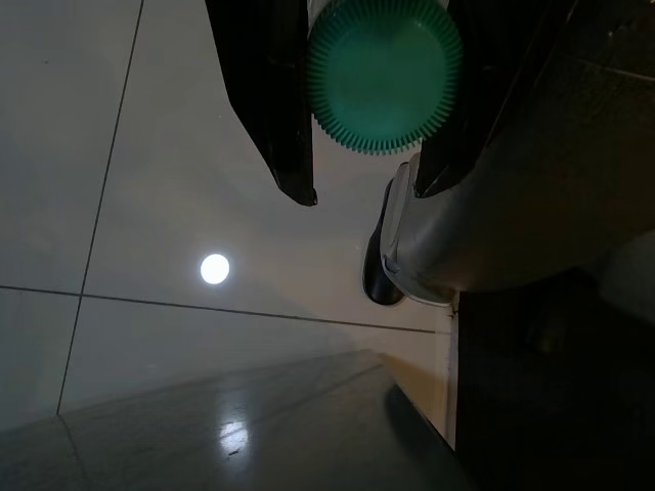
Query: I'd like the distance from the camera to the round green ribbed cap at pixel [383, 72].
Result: Close to 77 mm.
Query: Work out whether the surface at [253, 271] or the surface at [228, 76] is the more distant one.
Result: My answer is the surface at [253, 271].
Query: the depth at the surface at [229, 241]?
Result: Approximately 617 mm.
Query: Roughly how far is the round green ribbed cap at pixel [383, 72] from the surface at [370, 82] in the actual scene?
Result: About 3 mm, straight-line.
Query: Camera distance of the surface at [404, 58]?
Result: Close to 75 mm.
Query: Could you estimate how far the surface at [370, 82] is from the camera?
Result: Roughly 78 mm.
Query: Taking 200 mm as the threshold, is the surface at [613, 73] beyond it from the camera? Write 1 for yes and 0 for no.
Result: 0
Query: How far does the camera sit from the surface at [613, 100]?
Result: Its depth is about 89 mm.
